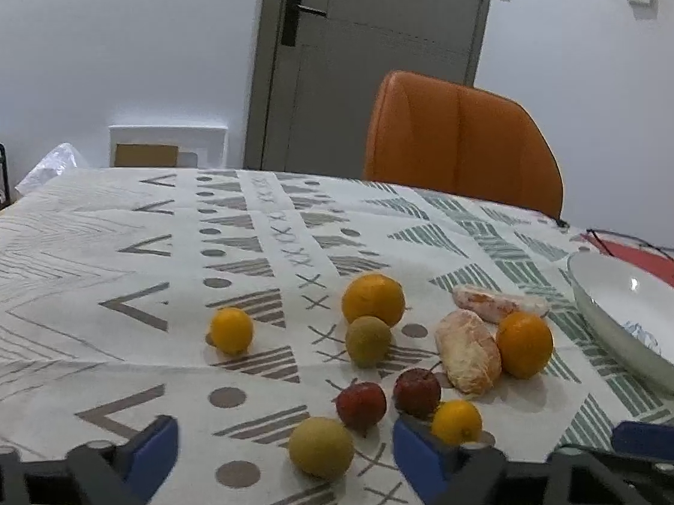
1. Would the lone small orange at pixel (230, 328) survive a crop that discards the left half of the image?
No
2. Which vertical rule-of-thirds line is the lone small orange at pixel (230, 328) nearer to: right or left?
Left
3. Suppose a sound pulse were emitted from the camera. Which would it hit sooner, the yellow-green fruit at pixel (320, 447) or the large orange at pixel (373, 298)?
The yellow-green fruit
